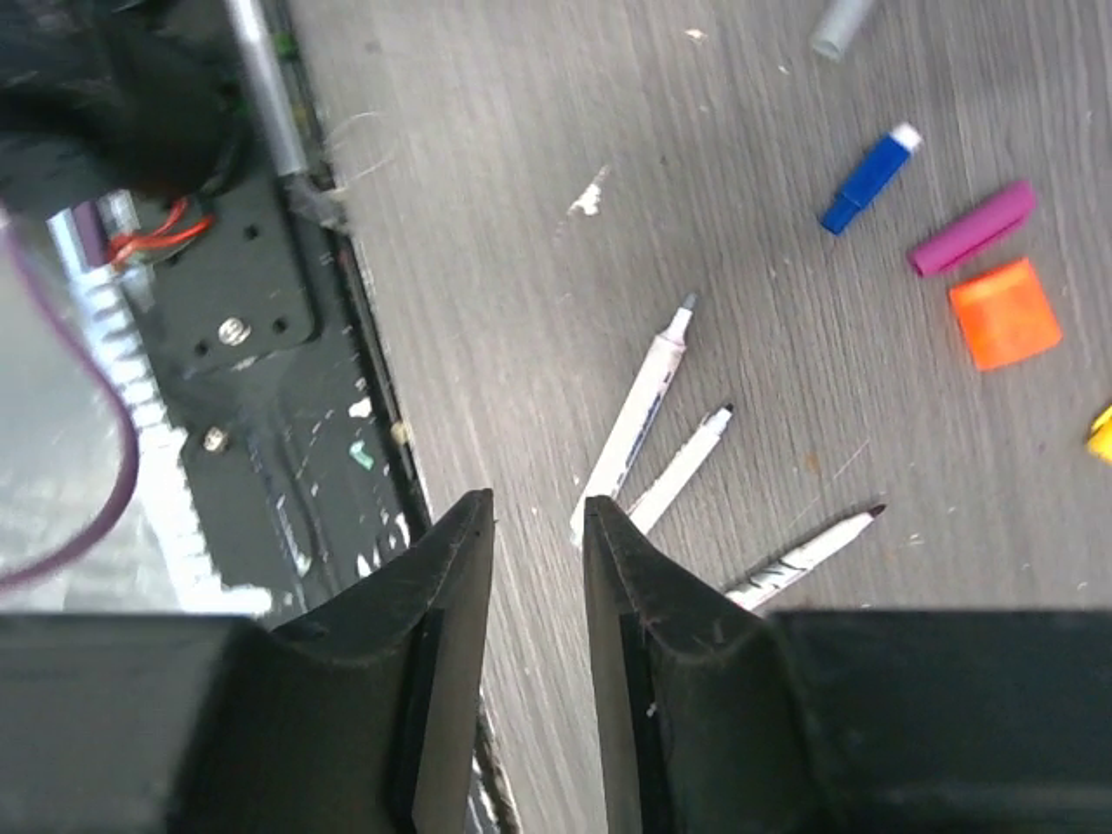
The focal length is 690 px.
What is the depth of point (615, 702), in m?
0.080
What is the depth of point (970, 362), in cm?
25.2
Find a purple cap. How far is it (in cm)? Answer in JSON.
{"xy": [1005, 209], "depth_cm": 23.1}
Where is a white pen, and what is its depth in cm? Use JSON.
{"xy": [666, 351], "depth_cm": 26.3}
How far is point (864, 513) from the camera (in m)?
0.265
